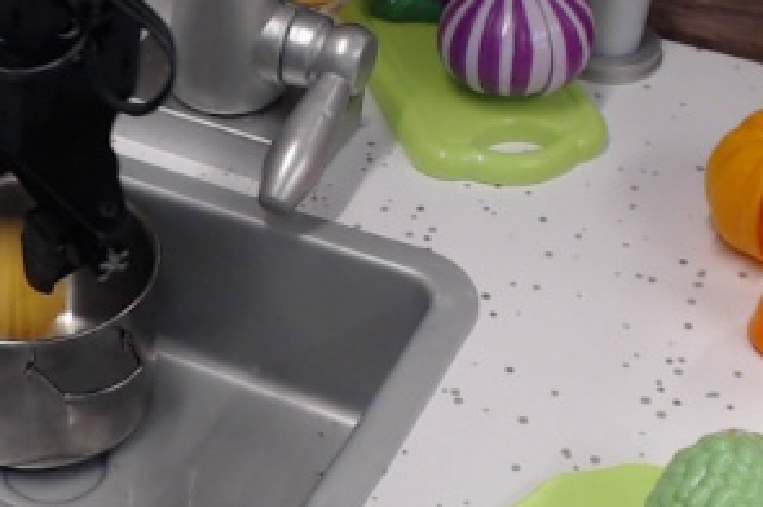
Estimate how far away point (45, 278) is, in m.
0.507
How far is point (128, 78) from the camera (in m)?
0.480
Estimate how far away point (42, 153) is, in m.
0.476
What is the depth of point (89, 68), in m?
0.461
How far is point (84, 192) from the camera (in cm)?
47.1
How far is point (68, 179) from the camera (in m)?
0.473
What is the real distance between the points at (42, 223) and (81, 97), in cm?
4.0
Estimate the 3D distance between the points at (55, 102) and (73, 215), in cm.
3.6
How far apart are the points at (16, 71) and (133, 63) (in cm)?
5.3
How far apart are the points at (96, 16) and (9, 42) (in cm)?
2.6
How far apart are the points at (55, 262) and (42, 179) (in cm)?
3.1
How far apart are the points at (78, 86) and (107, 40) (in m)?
0.018
